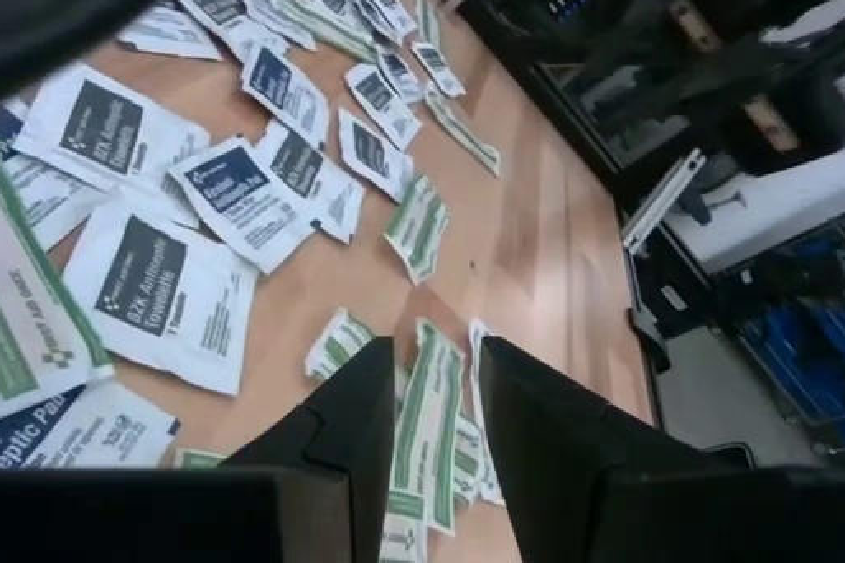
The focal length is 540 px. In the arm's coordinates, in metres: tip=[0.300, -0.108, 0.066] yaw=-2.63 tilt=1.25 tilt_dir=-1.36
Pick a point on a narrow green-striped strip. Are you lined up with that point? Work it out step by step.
Narrow green-striped strip: pixel (5, 364)
Spot straight below the gripper: (248, 481)
Error right in the image ≈ -0.067 m
Error up in the image ≈ 0.005 m
Image right, in the arm's axes = (cos(yaw), sin(yaw)) = (cos(-2.63), sin(-2.63)) = (-0.872, -0.490)
Image up, in the arm's axes = (-sin(yaw), cos(yaw)) = (0.490, -0.872)
Move = error right * image right + error up * image up = -0.067 * (-0.872, -0.490) + 0.005 * (0.490, -0.872) = (0.061, 0.028) m
Target = tip + move = (0.300, -0.108) + (0.061, 0.028) = (0.361, -0.080) m
Distance to move = sqrt(0.061^2 + 0.028^2) = 0.067 m
Lined up (within 0.02 m)? 0.067 >= 0.02, so no
